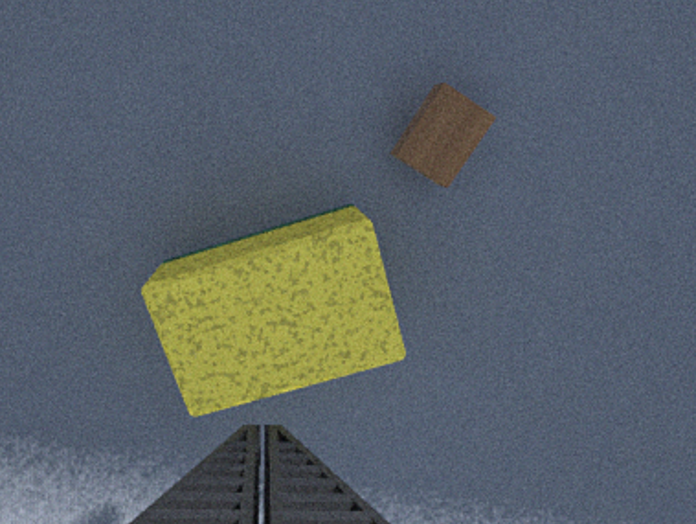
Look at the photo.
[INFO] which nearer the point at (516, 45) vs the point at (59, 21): the point at (59, 21)
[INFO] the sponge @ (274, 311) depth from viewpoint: 7.3 inches
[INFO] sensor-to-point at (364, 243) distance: 7.2 inches
